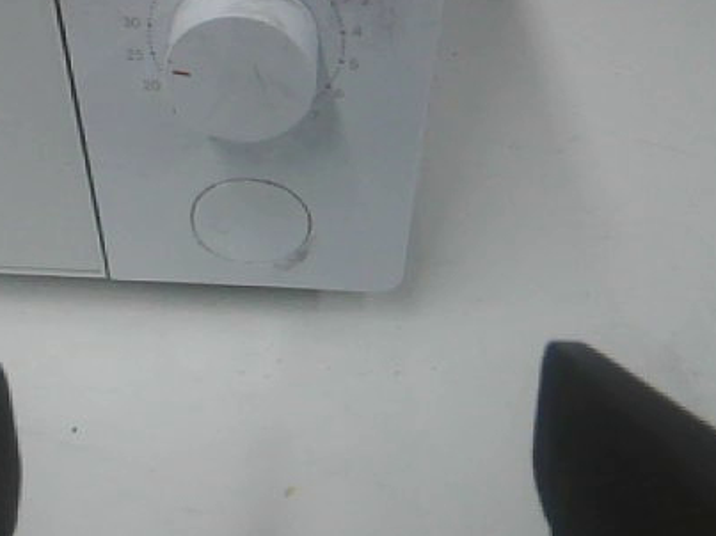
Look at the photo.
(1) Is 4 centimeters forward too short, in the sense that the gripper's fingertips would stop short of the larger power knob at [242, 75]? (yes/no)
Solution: yes
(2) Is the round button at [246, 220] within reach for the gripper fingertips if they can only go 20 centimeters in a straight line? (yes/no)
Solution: yes
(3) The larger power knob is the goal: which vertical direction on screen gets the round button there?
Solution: up
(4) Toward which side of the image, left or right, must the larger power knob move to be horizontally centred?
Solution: right
